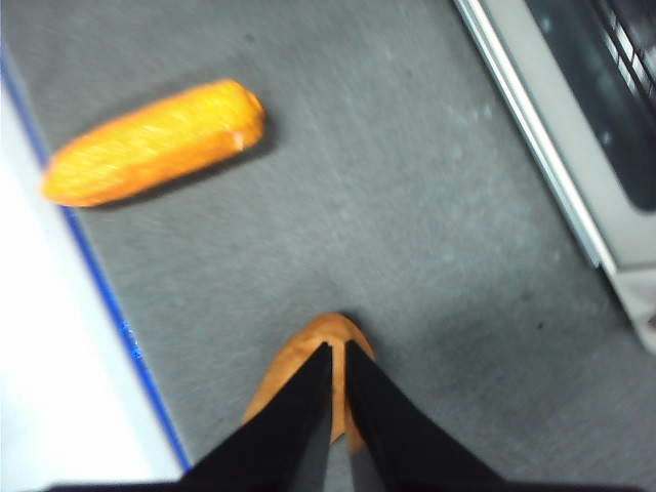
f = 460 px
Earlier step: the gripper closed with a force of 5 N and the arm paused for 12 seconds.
What is the distance between the spot at pixel (527, 217) and the point at (154, 144), measured point to point?
Around 27.0 cm.
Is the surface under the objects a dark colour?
Yes, the surface is dark grey.
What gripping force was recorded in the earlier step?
5 N
Is the spot at pixel (221, 468) further back in the scene than the point at (154, 144)? Reply YES or NO.
NO
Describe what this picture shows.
A dark gripper reaches over an orange object on a grey surface, with a longer yellow-orange object nearby, a white area edged in blue on the left and a metallic item at the upper right.
